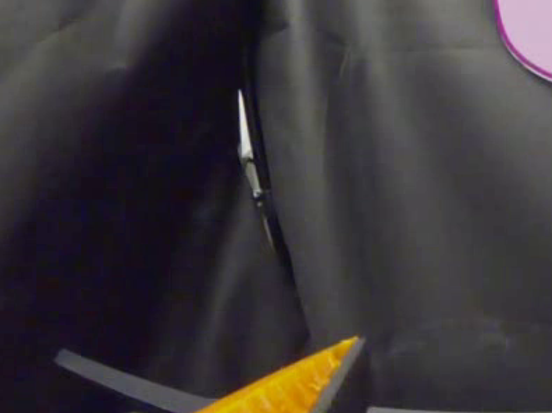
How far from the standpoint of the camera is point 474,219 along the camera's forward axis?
1.045 feet

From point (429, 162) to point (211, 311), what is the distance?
245mm

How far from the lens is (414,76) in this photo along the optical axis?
0.320 metres

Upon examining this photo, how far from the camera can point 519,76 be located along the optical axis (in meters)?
0.280

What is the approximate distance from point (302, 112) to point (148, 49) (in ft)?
0.458

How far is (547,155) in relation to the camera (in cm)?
27.9

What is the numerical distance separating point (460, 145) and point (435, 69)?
70 millimetres

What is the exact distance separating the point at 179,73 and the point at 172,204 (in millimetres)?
118

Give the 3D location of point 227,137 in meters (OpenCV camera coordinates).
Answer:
(-0.046, -0.067, 0.409)

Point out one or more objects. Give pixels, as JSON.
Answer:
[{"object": "thin cable", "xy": [256, 172]}]

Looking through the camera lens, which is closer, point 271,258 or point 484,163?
point 484,163

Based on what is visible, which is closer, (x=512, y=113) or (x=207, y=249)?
(x=512, y=113)

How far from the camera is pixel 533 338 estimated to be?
0.327 meters

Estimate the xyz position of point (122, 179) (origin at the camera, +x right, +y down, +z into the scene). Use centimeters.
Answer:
(-12.1, -1.9, 33.9)

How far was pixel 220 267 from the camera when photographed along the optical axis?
0.414m

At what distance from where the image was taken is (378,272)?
373 millimetres

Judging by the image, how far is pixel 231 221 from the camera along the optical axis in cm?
41.9
